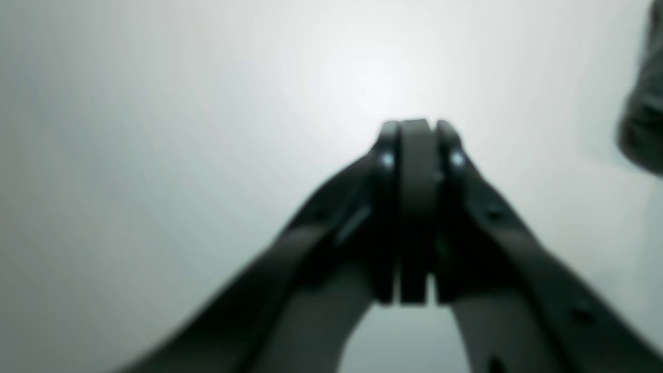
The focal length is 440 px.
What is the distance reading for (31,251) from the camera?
9.10 inches

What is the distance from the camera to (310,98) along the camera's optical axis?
24.7 centimetres

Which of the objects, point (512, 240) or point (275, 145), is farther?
point (275, 145)

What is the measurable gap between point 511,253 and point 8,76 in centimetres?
28.6

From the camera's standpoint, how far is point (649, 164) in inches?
8.68

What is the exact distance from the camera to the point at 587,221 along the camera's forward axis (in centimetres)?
21.3

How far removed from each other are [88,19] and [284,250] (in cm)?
25.6

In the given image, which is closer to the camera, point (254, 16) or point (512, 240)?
point (512, 240)

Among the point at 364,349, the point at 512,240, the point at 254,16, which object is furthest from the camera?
the point at 254,16

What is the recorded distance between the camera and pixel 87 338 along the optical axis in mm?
217

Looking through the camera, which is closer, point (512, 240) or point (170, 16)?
point (512, 240)

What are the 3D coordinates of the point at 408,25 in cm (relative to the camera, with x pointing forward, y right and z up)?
(26.0, 4.7, 9.8)

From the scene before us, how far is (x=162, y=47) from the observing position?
26.3 centimetres

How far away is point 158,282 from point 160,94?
10.0 centimetres

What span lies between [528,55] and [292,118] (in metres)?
0.146

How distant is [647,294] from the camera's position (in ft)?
0.654

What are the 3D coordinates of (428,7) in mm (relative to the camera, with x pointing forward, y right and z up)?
(263, 61, 111)

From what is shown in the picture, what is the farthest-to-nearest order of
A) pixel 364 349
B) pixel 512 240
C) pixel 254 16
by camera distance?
pixel 254 16
pixel 364 349
pixel 512 240

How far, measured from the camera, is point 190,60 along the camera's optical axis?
0.852 ft

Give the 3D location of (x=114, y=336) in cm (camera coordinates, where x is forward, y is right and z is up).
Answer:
(21.6, -9.4, -6.7)

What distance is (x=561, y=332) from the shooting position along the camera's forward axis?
0.054m

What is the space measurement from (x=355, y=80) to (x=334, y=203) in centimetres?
17.4

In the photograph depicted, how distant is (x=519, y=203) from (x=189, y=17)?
0.215 metres
